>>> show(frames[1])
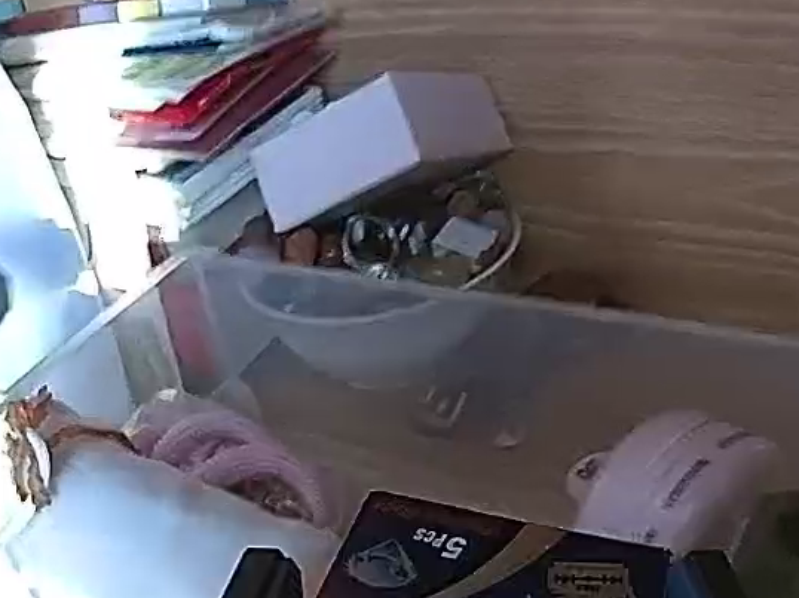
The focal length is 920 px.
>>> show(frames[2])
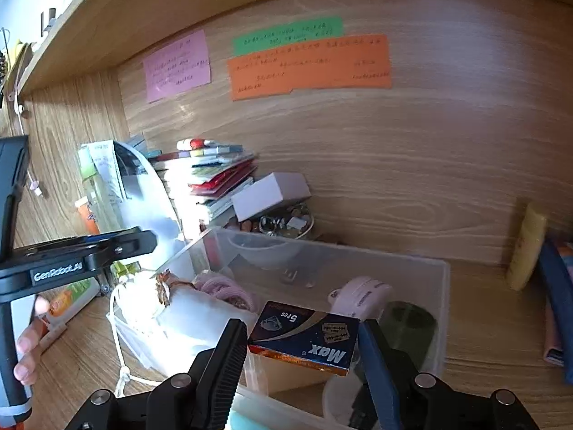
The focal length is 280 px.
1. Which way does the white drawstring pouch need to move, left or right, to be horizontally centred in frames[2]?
right
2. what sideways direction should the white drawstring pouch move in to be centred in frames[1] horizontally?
right
